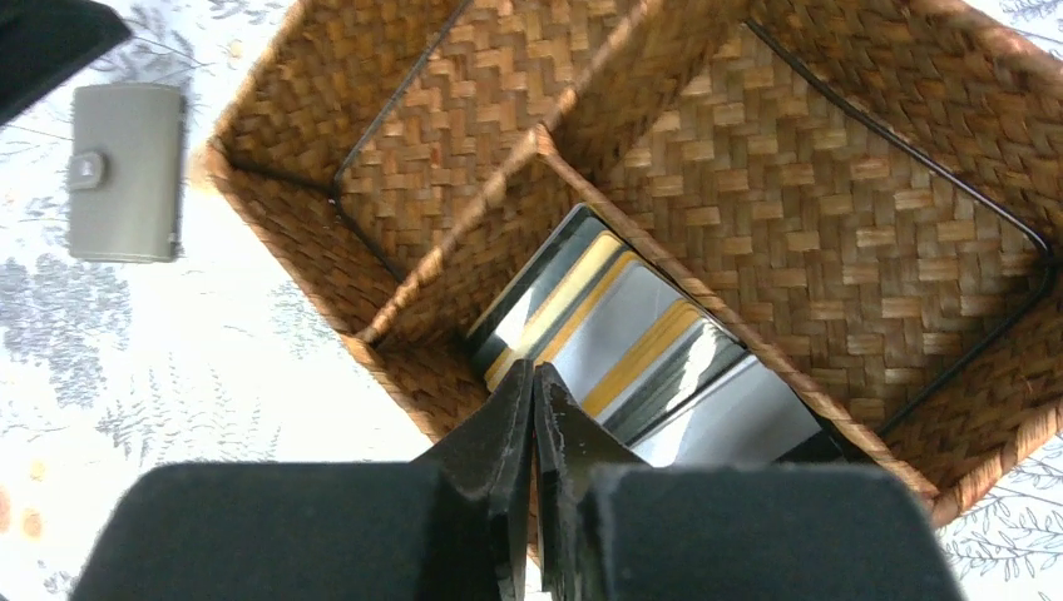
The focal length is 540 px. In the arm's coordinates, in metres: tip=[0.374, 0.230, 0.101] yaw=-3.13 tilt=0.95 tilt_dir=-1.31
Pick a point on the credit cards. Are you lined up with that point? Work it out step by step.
Credit cards: pixel (626, 344)
Where the gripper would land if it went straight down: (599, 357)
Error right in the image ≈ 0.011 m
Error up in the image ≈ 0.005 m
Image right, in the arm's axes = (cos(yaw), sin(yaw)) = (cos(-3.13), sin(-3.13)) = (-1.000, -0.012)
Image up, in the arm's axes = (-sin(yaw), cos(yaw)) = (0.012, -1.000)
Move = error right * image right + error up * image up = 0.011 * (-1.000, -0.012) + 0.005 * (0.012, -1.000) = (-0.011, -0.005) m
Goal = tip + move = (0.374, 0.230) + (-0.011, -0.005) = (0.363, 0.225) m
Length of the move = sqrt((-0.011)^2 + (-0.005)^2) = 0.012 m
Lined up (within 0.02 m)? 0.012 < 0.02, so yes
